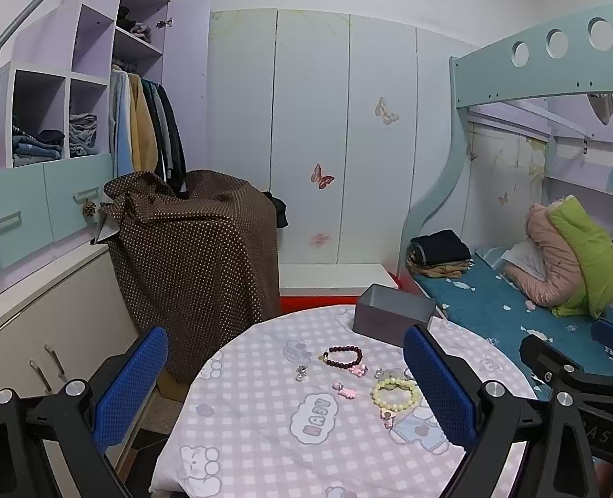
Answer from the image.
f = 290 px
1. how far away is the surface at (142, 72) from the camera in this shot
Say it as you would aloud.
one hundred eighteen centimetres
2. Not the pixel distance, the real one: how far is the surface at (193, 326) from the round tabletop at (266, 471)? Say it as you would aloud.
seventy-three centimetres
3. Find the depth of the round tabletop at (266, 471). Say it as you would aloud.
twenty-seven centimetres
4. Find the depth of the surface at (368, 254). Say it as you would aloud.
one hundred seventy centimetres
